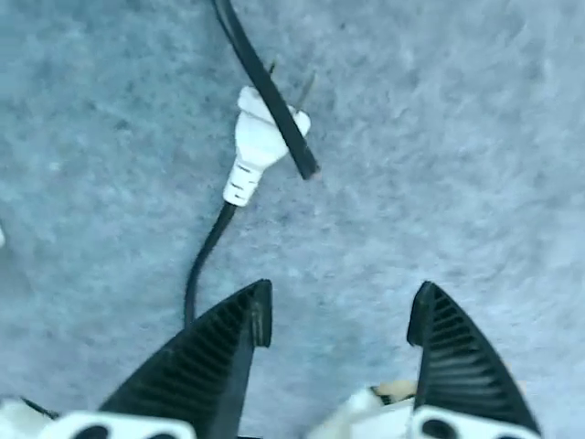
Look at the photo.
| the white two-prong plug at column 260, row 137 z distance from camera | 13.5 cm. |
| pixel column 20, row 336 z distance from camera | 18.6 cm. |
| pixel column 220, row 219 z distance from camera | 15.9 cm. |
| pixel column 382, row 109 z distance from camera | 14.4 cm. |
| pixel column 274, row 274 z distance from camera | 17.8 cm. |
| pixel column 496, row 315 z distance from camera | 19.6 cm. |
